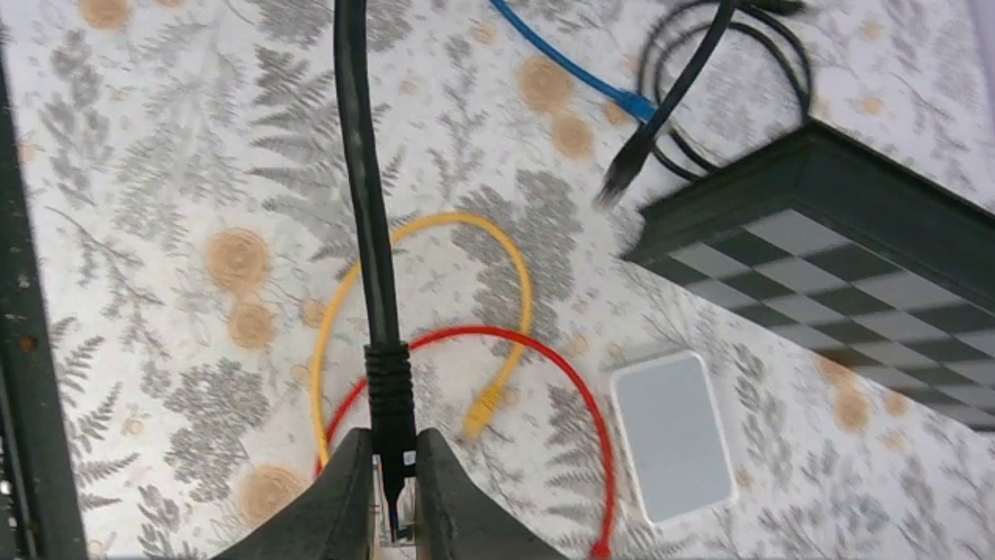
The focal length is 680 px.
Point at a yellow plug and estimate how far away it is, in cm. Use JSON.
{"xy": [487, 404], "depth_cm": 43.0}
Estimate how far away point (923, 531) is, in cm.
48.9
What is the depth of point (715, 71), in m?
0.482
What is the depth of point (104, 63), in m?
0.408
